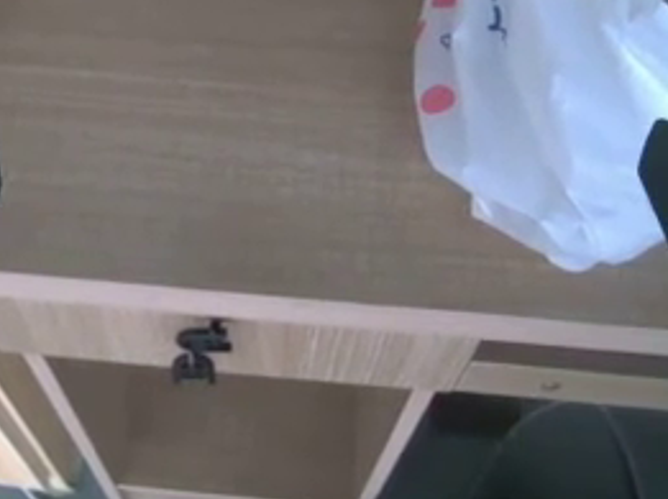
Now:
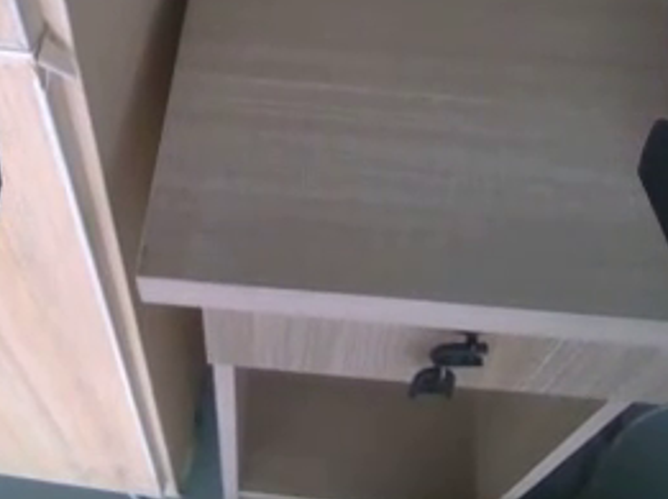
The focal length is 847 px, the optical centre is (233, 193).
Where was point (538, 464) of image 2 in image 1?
[380, 454]
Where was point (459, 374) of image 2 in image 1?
[216, 360]
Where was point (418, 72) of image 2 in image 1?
[183, 59]
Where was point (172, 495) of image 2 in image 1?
[61, 488]
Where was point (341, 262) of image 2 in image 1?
[69, 245]
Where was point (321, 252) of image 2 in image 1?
[50, 235]
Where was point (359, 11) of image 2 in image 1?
[137, 0]
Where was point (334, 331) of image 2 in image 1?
[92, 315]
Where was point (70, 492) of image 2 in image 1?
out of view
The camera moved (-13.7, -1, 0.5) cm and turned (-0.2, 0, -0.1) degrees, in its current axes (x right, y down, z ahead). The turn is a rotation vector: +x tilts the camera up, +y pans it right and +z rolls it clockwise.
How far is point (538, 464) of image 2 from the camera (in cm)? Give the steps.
Same point in image 1: (380, 454)
Lens distortion: small
With the camera's turn undone = (380, 454) rotated by (0.2, 0, 0.1) degrees = (379, 451)
Shift in x = 379 - 538 = -159 px
Pixels from centre = 379 - 233 = 146 px
Depth = (focal length × move right - pixels from centre × move ahead) / shift = (847 × (-13.7) - 146 × 0.5) / (-159) = (-11603.9 - 73) / (-159) = -11676.9 / (-159) = 73.4 cm
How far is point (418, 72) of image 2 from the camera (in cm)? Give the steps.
Same point in image 1: (183, 59)
Lens distortion: small
With the camera's turn undone = (183, 59) rotated by (0.2, 0, 0.1) degrees = (183, 56)
Shift in x = 183 - 418 = -235 px
Pixels from centre = 183 - 233 = -50 px
Depth = (focal length × move right - pixels from centre × move ahead) / shift = (847 × (-13.7) - (-50) × 0.5) / (-235) = (-11603.9 - (-25)) / (-235) = -11578.9 / (-235) = 49.3 cm
